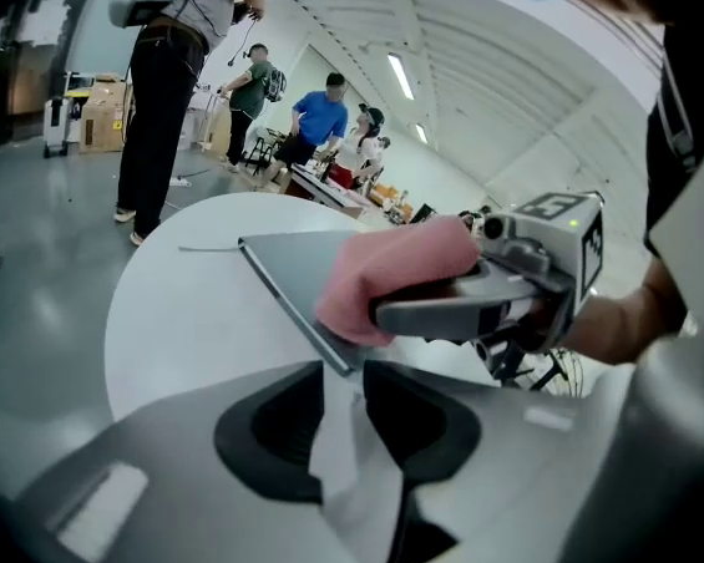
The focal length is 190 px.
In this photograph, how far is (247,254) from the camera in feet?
0.54

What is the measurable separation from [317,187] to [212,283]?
1457 millimetres

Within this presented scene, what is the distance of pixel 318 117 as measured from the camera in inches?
59.08

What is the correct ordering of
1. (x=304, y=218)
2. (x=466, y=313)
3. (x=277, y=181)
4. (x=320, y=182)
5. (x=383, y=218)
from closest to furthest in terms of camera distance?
1. (x=466, y=313)
2. (x=304, y=218)
3. (x=320, y=182)
4. (x=277, y=181)
5. (x=383, y=218)

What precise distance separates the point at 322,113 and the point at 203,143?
167.2 cm

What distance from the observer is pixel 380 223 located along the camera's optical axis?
15.232 ft

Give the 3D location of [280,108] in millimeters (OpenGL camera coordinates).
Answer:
(-1299, 3217, -2539)

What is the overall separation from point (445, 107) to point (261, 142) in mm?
3501

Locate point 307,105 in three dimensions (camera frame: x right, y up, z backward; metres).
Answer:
(-0.442, 1.807, -1.424)

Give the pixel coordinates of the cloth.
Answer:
[388,273]

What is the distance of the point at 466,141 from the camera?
10.332 feet

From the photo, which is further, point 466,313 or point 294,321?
point 294,321

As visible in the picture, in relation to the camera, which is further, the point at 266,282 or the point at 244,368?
the point at 266,282

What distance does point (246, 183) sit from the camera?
1791 mm

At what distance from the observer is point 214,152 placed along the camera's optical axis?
76.49 inches

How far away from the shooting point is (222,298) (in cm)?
12.5

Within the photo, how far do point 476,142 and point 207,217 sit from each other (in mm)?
4808

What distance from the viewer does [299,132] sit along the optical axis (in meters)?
1.58
